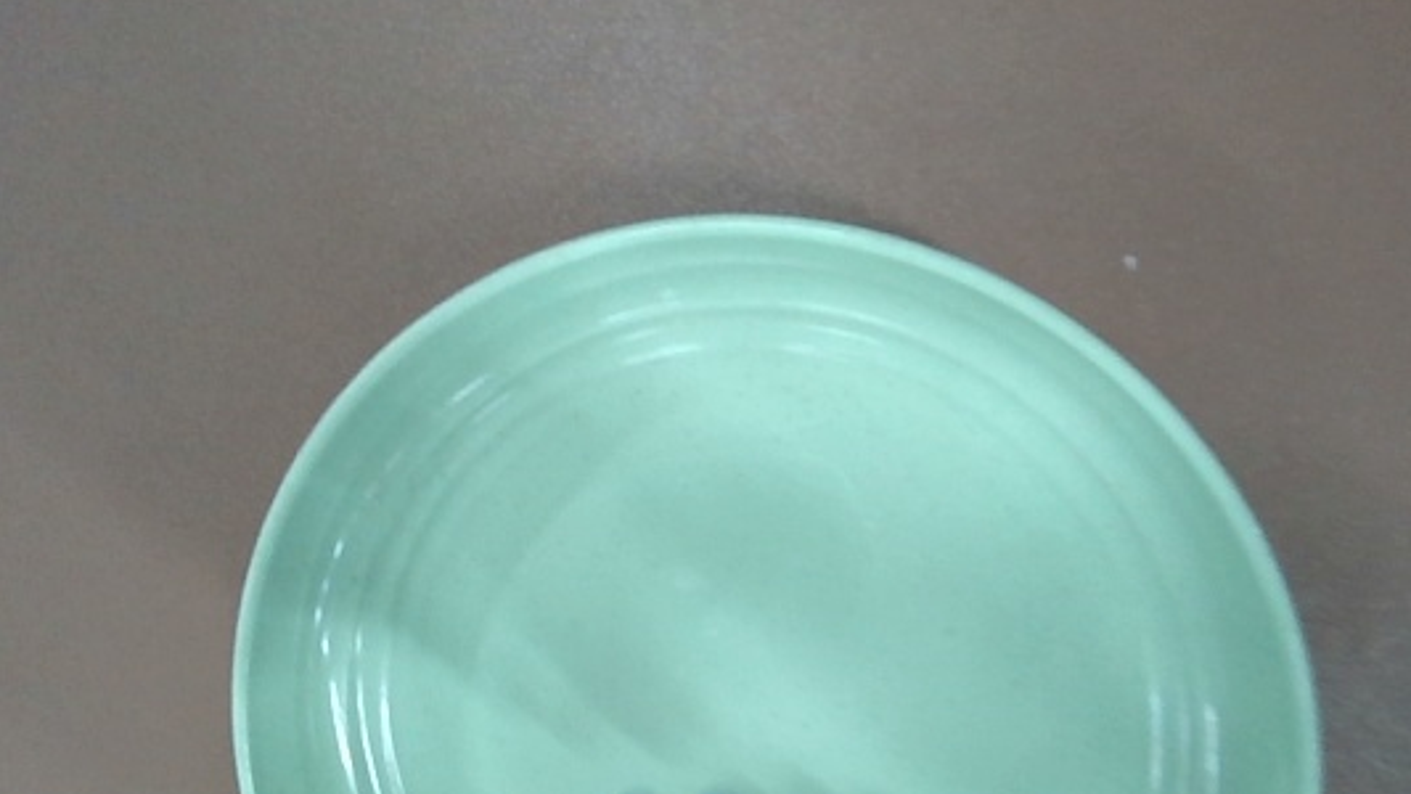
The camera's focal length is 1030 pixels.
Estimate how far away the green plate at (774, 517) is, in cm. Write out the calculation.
True size: about 19.4 cm
Opposite edges: (242, 773), (1285, 591)
Apparent size = sqrt((1285 - 242)^2 + (773 - 591)^2) = 1059 px
Distance = focal length * true size / apparent size = 1030 * 19.4 / 1059 = 18.9 cm
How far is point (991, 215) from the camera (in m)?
0.186
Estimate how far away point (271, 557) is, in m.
0.193
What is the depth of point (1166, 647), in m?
0.186
